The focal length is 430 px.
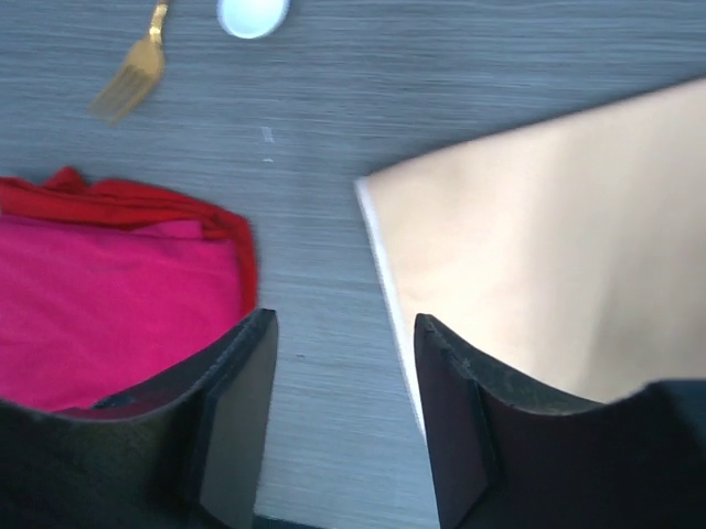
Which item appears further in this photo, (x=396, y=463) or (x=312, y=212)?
(x=396, y=463)

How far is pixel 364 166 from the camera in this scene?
30.2 cm

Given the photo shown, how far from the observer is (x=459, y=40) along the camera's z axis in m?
0.273

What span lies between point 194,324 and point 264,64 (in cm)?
19.3

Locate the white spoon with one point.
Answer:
(254,13)

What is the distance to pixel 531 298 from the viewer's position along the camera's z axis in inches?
11.96

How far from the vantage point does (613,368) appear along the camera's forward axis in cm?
30.6

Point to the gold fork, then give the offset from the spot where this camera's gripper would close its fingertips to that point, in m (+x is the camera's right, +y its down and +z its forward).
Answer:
(130, 83), offset (-0.160, -0.153, 0.165)

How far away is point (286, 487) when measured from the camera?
0.381 metres

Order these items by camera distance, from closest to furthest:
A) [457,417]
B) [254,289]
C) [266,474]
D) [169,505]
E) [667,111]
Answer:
1. [169,505]
2. [457,417]
3. [667,111]
4. [254,289]
5. [266,474]

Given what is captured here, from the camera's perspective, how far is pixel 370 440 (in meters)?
0.354

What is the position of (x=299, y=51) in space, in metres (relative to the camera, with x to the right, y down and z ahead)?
(-0.037, -0.146, 0.291)

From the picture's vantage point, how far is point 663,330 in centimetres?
29.3

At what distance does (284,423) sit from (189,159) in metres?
0.227

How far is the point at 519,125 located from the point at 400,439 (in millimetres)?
251

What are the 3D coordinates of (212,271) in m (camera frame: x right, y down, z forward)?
(-0.100, 0.003, 0.306)

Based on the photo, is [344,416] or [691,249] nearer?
[691,249]

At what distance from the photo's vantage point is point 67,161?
34.0 cm

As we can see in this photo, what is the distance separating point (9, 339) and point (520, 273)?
40.0cm
